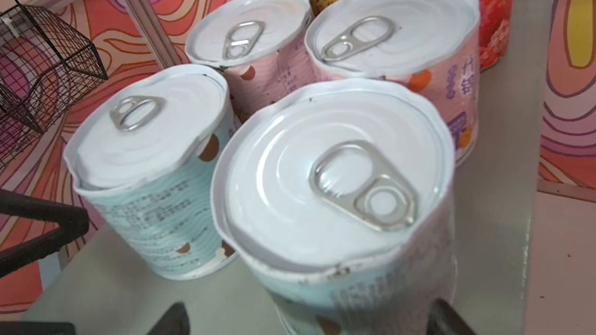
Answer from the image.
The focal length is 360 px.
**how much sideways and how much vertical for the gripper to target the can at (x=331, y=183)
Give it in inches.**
0.4 in to the right, 0.9 in up.

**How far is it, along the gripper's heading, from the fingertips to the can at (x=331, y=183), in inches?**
About 1.0 in.

